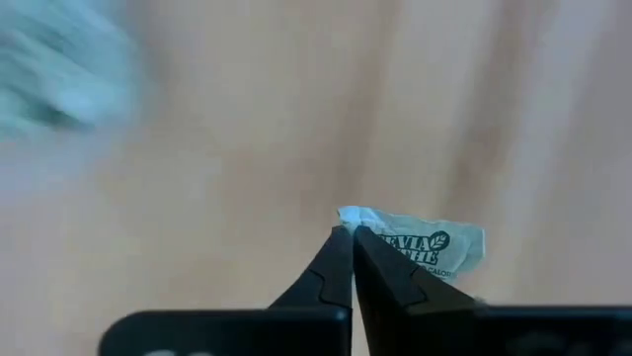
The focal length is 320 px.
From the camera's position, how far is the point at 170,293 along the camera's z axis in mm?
158

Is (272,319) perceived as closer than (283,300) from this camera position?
Yes

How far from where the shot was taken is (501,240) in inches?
5.92

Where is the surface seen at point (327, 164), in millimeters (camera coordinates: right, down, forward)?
(4, -8, 145)

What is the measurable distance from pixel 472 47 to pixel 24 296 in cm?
24.4

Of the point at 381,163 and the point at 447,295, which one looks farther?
the point at 381,163

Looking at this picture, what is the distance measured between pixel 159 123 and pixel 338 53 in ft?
0.280

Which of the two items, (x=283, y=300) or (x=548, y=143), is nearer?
(x=283, y=300)

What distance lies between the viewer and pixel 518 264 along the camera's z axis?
152 mm

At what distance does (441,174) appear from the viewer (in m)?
0.145

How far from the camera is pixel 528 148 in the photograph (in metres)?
0.143

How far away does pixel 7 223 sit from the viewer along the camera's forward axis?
153 millimetres

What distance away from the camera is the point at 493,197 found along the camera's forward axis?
0.482 ft

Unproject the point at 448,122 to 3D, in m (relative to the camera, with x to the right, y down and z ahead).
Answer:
(0.058, -0.026, 0.141)

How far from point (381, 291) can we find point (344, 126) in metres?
0.086

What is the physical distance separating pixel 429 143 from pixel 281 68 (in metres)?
0.073

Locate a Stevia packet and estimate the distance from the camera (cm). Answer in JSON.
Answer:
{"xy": [430, 246], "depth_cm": 11.2}

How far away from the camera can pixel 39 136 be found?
0.144 metres
